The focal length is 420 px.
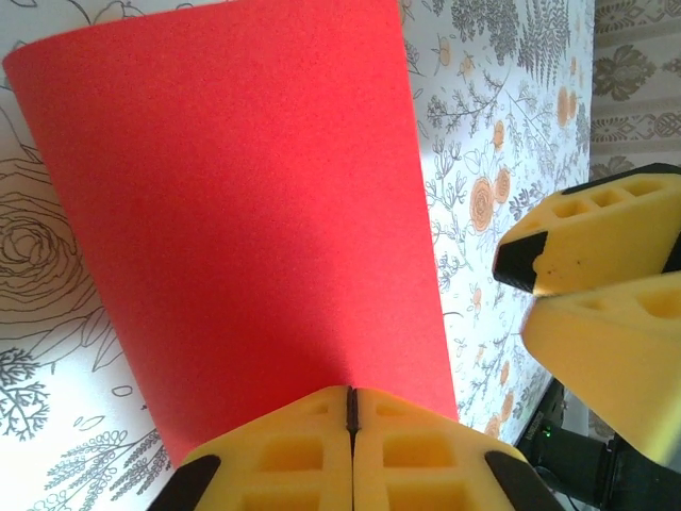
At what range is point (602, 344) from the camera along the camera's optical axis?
9.5cm

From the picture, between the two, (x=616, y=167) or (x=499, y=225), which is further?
(x=616, y=167)

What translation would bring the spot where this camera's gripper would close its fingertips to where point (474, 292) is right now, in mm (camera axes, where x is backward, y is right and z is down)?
(-200, 90, -9)

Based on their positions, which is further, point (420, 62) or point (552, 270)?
point (420, 62)

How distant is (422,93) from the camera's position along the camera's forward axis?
0.717 ft

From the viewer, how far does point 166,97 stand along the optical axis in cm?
7.1

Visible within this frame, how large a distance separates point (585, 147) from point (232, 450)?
57.8cm

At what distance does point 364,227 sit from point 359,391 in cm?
3.4

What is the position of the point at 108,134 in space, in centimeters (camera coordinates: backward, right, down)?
(-7.1, -4.1, -2.1)

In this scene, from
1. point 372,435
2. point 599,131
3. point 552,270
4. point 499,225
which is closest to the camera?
point 372,435

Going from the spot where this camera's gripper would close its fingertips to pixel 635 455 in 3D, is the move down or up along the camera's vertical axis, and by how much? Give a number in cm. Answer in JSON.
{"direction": "down", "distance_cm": 14.8}

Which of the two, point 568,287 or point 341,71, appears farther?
point 568,287

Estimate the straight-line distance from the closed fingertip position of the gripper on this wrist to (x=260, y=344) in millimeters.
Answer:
26

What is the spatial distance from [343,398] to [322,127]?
53mm

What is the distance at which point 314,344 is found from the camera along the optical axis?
8.9 cm

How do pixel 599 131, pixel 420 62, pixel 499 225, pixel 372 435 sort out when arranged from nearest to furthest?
1. pixel 372 435
2. pixel 420 62
3. pixel 499 225
4. pixel 599 131

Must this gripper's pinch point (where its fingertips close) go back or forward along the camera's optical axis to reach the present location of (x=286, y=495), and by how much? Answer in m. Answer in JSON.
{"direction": "back", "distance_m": 0.036}

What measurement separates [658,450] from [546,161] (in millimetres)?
353

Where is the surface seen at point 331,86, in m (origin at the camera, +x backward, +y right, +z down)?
(-0.078, -0.002, -0.032)

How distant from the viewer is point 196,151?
0.07 meters

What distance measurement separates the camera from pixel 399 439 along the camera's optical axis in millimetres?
69

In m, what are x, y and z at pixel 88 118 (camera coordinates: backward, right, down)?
(-0.071, -0.044, -0.024)

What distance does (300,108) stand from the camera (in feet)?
0.25

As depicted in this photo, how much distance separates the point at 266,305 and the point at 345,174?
31 mm

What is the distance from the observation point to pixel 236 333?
86 millimetres

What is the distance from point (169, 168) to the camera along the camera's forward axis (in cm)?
7.5

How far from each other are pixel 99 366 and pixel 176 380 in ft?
0.12
